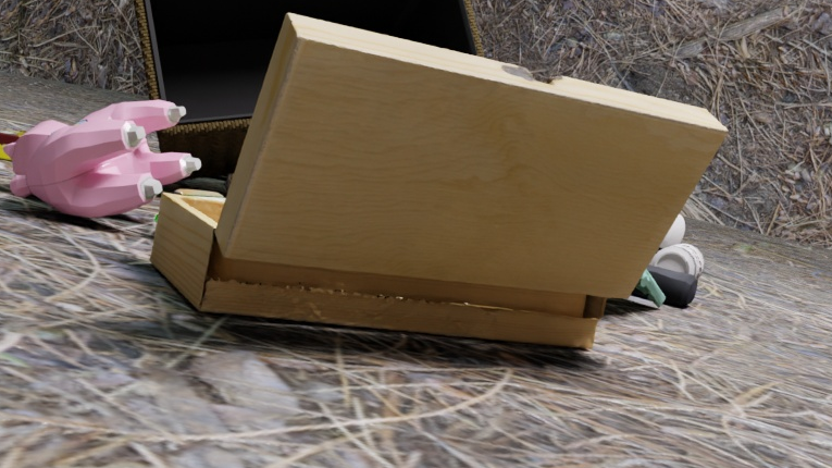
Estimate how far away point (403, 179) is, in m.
0.50
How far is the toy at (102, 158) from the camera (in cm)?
72.6
